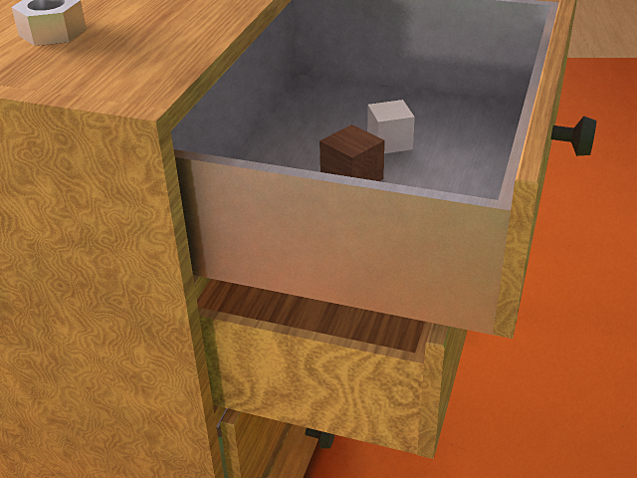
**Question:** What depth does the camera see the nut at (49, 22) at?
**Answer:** 52.8 cm

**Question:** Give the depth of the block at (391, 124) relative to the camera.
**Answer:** 64.4 cm

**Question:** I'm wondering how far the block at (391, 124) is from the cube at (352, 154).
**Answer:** 6.7 cm

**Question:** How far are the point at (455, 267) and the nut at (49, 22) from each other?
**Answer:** 30.2 cm

